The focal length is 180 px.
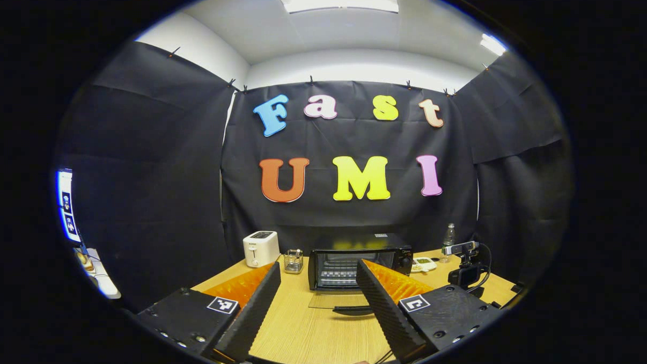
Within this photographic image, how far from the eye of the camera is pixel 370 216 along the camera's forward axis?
943 mm

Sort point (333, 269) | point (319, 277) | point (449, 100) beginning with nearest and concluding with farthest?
point (319, 277) < point (333, 269) < point (449, 100)

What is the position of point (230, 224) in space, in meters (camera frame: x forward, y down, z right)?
(0.951, 0.306, -0.597)

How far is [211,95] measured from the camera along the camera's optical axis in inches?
32.67

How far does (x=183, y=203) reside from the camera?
673mm

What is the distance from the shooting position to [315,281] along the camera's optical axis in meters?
0.47

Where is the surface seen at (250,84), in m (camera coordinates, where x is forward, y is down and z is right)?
(1.222, -1.031, -0.658)

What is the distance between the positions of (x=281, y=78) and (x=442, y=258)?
180.7 centimetres

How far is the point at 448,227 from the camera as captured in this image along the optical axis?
0.60 m

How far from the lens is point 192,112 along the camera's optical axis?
715 millimetres

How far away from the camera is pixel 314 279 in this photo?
0.47m

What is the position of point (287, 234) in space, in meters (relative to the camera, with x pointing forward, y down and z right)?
(0.953, 0.354, -0.214)

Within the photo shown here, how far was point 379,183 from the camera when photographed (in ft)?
3.21

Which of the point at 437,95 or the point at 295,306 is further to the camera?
the point at 437,95

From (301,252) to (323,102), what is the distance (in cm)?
106.3

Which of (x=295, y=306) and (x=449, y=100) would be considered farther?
(x=449, y=100)

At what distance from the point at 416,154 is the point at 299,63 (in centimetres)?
135.0

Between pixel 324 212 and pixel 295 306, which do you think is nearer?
pixel 295 306

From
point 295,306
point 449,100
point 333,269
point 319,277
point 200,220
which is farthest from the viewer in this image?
point 449,100

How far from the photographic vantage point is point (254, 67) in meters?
1.28

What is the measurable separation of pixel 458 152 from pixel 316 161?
0.98 metres

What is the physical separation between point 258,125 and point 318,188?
664mm

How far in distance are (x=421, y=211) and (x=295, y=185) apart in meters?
0.80
